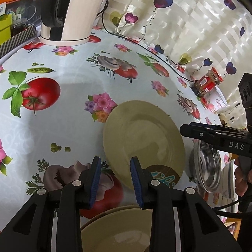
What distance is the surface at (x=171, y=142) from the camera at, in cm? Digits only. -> 19.7
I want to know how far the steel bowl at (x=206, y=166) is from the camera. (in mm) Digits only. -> 231
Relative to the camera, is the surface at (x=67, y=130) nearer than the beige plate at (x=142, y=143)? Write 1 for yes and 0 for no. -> 1
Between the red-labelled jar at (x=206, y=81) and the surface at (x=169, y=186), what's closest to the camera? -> surface at (x=169, y=186)
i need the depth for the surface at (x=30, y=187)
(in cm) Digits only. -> 8.9
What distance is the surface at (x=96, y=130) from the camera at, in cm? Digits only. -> 15.9
